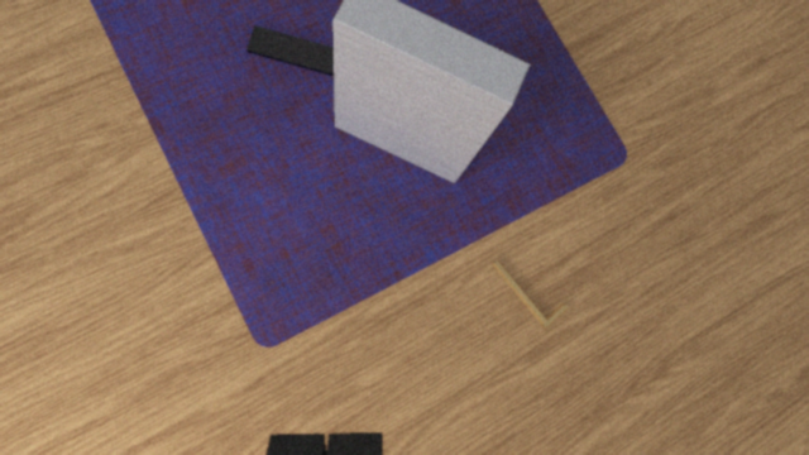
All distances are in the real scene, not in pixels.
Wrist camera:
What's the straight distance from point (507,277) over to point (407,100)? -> about 19.4 cm
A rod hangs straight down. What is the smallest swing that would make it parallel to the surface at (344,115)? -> about 0°
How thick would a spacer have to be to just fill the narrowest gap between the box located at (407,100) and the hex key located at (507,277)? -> about 8.2 cm
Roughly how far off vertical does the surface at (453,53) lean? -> about 90°
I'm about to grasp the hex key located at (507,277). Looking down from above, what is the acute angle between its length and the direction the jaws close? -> about 51°
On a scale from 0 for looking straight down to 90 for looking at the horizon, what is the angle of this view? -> about 13°
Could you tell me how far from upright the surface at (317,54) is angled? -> about 90°
